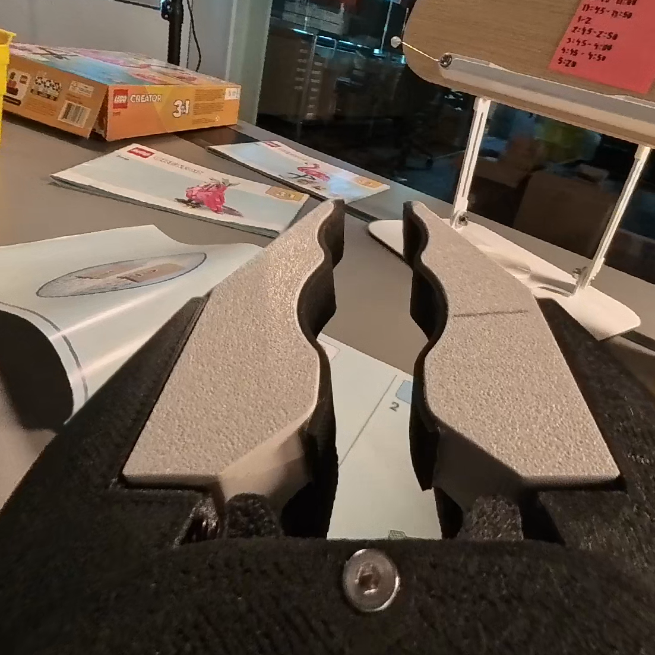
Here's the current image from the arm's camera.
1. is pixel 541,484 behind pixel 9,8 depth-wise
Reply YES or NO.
NO.
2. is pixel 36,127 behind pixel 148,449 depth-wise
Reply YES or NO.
YES.
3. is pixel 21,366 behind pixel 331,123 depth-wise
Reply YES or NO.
NO.
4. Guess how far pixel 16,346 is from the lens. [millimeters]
245 mm.
